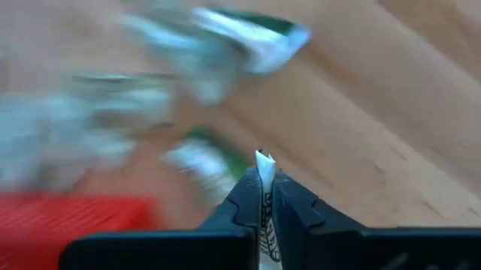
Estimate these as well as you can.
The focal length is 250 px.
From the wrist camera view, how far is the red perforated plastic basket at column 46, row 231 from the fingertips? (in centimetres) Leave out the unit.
10.9
